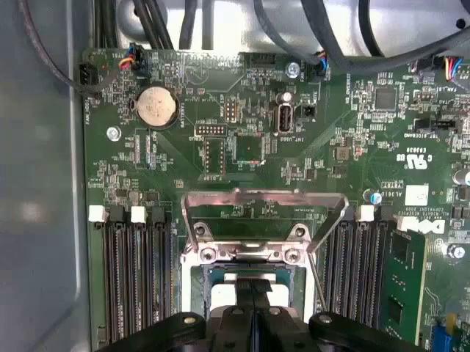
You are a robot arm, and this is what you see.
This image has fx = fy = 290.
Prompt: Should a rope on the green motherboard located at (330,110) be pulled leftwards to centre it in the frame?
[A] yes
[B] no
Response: [A] yes

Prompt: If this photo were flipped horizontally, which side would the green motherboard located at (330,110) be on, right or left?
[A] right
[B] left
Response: [B] left

